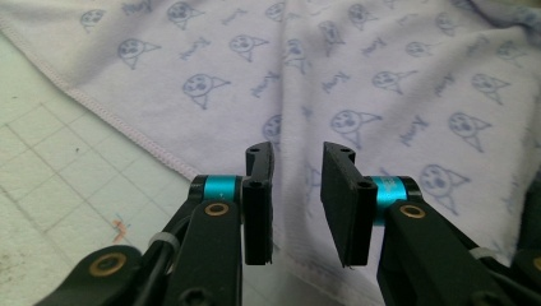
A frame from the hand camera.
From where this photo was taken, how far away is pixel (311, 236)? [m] 0.128m
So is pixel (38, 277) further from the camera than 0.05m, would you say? yes
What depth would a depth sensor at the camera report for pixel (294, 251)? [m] 0.125m
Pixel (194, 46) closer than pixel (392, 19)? yes
